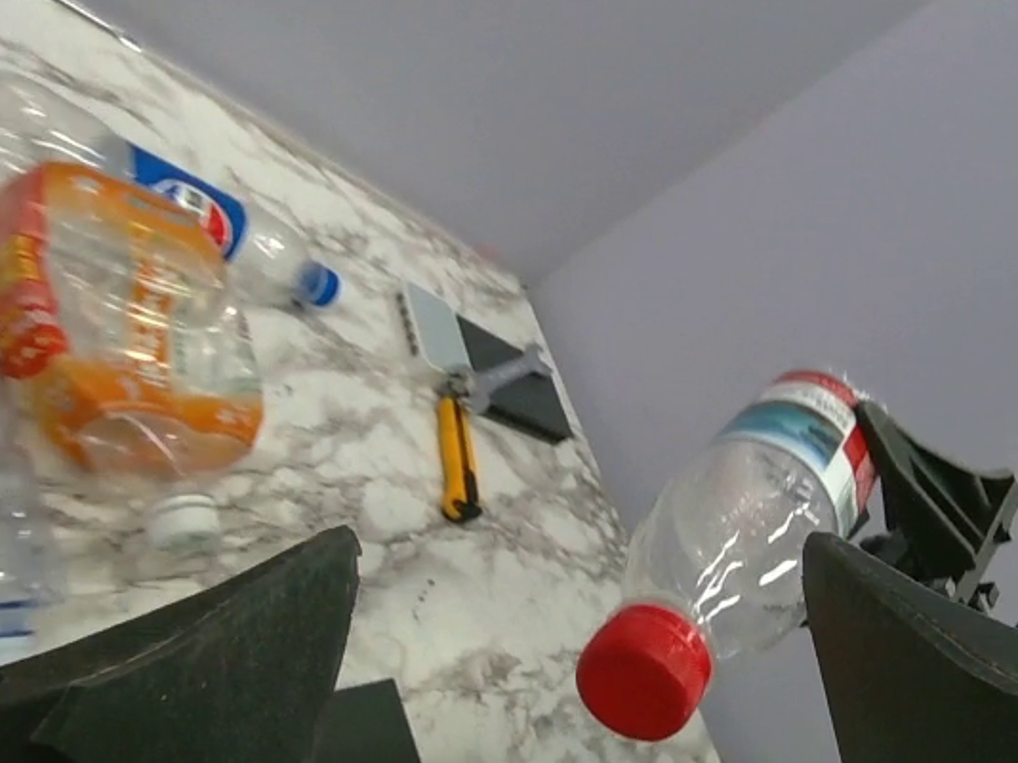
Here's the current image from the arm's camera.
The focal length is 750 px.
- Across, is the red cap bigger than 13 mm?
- yes
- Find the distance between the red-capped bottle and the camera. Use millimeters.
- 252 mm
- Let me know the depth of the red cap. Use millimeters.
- 178 mm
